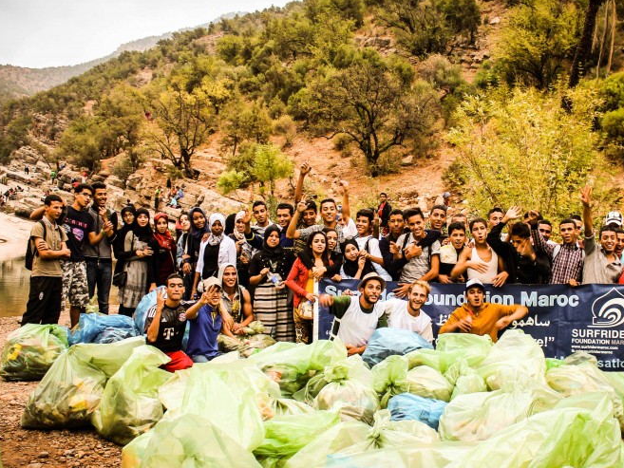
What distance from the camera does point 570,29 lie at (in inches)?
1034

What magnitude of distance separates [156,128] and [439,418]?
119 ft

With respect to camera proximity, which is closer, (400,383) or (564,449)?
(564,449)

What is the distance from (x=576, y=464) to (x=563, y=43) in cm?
2820

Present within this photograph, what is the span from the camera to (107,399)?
3.68 m

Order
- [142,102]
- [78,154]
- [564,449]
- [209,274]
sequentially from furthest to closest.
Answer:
[78,154], [142,102], [209,274], [564,449]

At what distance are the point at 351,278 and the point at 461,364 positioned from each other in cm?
197

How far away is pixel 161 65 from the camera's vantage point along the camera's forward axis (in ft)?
252

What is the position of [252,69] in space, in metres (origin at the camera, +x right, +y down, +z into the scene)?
(-5.14, -14.59, 48.42)

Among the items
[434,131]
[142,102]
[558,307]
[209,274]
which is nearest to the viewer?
[558,307]

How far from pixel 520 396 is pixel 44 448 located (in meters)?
3.07

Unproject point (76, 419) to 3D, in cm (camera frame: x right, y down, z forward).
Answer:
(-164, 131, 387)

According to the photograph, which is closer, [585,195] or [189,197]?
[585,195]

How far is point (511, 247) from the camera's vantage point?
5.21 m

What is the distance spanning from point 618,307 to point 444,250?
1773mm

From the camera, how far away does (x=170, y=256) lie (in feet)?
21.8

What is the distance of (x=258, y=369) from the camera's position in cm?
339

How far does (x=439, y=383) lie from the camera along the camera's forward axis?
3378mm

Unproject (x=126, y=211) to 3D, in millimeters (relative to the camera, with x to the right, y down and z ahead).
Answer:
(-2142, -258, 6486)

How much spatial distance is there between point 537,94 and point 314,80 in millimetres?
23256

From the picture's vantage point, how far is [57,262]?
5.96 meters

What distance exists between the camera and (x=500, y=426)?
2.61 meters

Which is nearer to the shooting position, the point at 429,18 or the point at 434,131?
the point at 434,131
